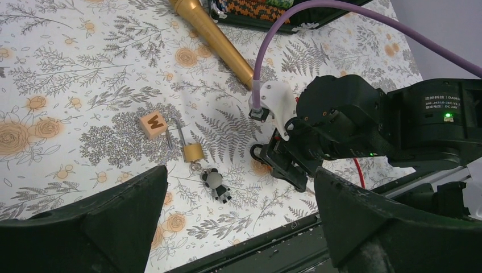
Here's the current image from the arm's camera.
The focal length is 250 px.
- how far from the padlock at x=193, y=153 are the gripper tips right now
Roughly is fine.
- approx. 25 cm
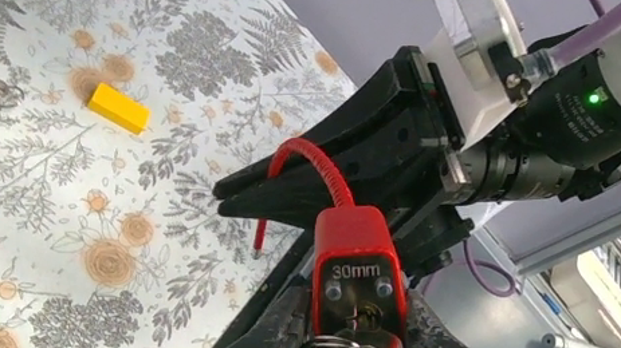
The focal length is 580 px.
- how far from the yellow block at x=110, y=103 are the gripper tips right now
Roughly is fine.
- approx. 44 cm
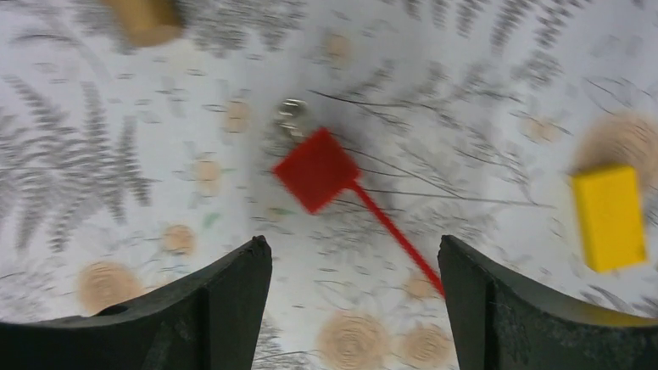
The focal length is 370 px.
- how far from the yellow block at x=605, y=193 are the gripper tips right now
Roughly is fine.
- approx. 13 cm
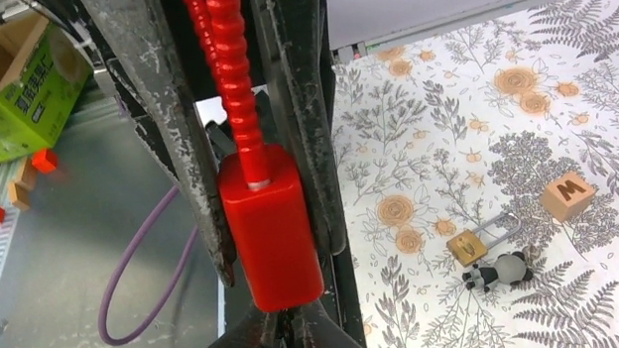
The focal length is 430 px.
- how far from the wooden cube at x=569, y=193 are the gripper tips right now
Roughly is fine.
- approx. 36 cm
